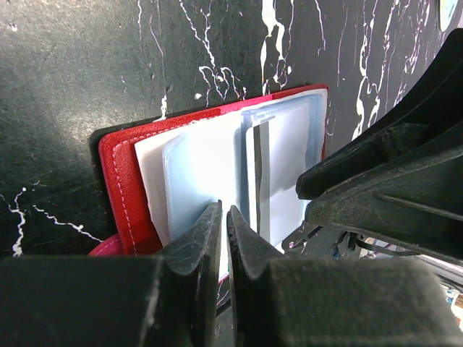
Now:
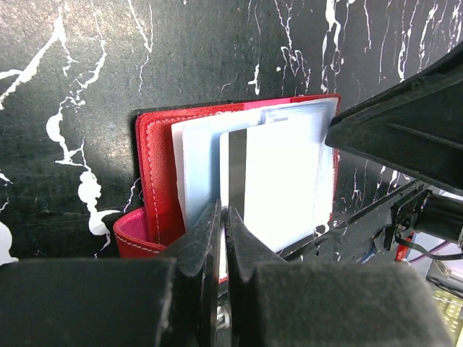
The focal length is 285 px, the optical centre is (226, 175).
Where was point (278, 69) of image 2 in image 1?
[197, 96]
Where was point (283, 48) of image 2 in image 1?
[202, 69]
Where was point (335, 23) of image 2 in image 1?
[276, 25]
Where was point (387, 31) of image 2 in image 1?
[345, 26]
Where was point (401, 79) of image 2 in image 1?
[364, 76]
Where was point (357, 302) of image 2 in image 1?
on the gripper
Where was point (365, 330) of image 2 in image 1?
on the gripper
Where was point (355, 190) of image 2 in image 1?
hidden
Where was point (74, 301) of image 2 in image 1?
on the gripper
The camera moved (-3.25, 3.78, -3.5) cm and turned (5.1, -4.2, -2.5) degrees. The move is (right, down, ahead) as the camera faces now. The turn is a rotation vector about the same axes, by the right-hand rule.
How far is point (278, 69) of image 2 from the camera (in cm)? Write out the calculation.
Match in image 1: (197, 96)
Lens distortion: small
With the camera's turn undone = (197, 96) rotated by (-5.1, 4.2, 2.5) degrees = (221, 122)
Parallax in x = 221 - 278 = -57 px
Pixels from centre = 221 - 226 = -5 px
Depth = (focal length * move right - pixels from centre * move ahead) / parallax = (285 * (-3.25) - (-5) * (-3.5)) / (-57) = (-926.25 - 17.5) / (-57) = -943.75 / (-57) = 16.6 cm
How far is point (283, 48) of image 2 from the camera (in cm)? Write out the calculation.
Match in image 1: (202, 69)
Lens distortion: small
With the camera's turn undone = (202, 69) rotated by (-5.1, 4.2, 2.5) degrees = (227, 97)
Parallax in x = 227 - 283 = -56 px
Pixels from centre = 227 - 226 = 1 px
Depth = (focal length * move right - pixels from centre * move ahead) / parallax = (285 * (-3.25) - 1 * (-3.5)) / (-56) = (-926.25 - (-3.5)) / (-56) = -922.75 / (-56) = 16.5 cm
